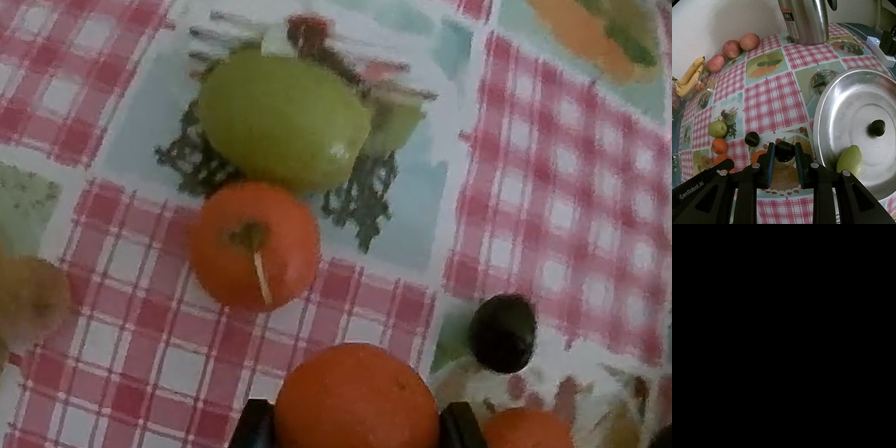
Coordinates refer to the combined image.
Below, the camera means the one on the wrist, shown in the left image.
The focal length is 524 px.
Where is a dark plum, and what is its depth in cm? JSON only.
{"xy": [503, 333], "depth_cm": 16.2}
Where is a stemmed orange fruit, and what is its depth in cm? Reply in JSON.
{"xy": [256, 245], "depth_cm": 13.0}
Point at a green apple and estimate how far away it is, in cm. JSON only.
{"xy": [289, 120], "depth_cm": 13.9}
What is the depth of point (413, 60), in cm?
19.4
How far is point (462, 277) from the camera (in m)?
0.184
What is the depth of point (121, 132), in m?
0.154
